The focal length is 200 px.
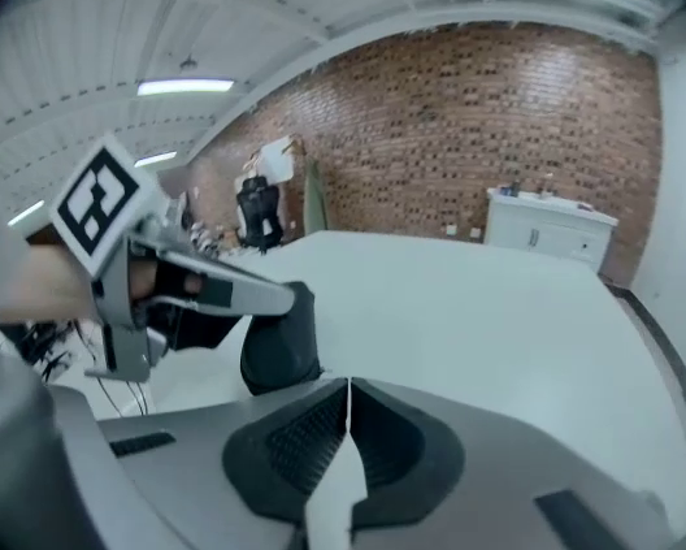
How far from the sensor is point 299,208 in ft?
9.232

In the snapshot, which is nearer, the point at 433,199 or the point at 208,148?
the point at 433,199

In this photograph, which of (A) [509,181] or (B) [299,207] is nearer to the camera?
(A) [509,181]

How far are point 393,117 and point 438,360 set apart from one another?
2240 millimetres

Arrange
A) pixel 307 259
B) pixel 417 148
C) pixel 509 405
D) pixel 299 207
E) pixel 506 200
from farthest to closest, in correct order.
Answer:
pixel 299 207, pixel 417 148, pixel 506 200, pixel 307 259, pixel 509 405

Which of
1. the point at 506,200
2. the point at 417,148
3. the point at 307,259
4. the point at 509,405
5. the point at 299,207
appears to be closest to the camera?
the point at 509,405

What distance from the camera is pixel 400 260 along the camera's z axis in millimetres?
406

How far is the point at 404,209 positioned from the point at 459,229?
23.70 inches

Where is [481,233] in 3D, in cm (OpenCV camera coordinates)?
(133.3, -41.4, 165.4)

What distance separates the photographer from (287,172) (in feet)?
7.032

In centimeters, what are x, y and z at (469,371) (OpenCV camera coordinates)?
(12.3, 9.2, 15.8)

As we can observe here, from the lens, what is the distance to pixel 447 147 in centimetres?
150.7

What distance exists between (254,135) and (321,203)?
6.575 ft

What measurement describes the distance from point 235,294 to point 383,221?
2259 mm

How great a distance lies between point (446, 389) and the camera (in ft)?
0.485

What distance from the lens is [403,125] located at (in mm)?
1623

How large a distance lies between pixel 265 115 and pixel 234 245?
233.0 cm

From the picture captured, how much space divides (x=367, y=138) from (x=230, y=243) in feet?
10.053

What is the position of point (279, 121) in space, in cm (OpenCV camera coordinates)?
(-89.7, -219.0, 235.4)

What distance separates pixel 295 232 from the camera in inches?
120.60

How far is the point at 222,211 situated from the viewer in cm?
434.3

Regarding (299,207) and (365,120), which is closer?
(365,120)

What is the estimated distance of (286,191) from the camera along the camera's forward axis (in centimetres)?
281.7
